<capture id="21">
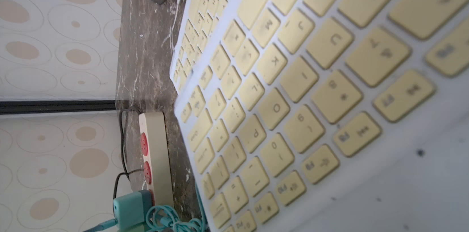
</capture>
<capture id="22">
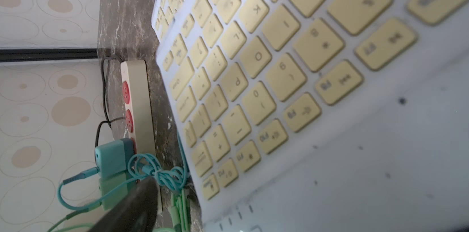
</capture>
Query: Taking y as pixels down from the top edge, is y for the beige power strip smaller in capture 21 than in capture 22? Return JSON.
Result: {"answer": "no"}
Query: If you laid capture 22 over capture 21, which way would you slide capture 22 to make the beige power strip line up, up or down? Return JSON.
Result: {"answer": "down"}
